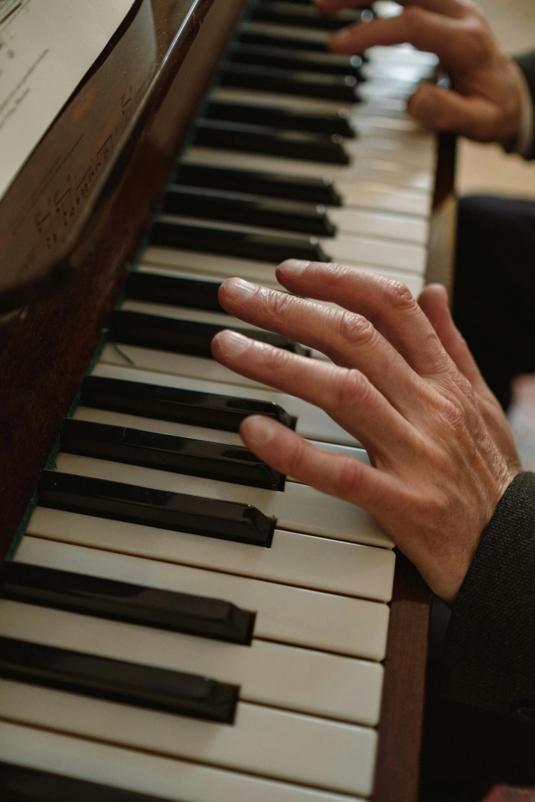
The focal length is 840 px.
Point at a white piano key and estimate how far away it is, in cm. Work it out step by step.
Position in the image: (248, 594)
Edge pixels: (30, 530), (386, 636)
Span in the image = sqrt((386 - 30)^2 + (636 - 530)^2) = 371 px
True span: about 14.2 cm
Depth = focal length * true span / span in the image = 840 * 14.2 / 371 = 32.2 cm
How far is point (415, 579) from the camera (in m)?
0.335
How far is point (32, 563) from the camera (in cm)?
32.7
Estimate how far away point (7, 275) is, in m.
0.278
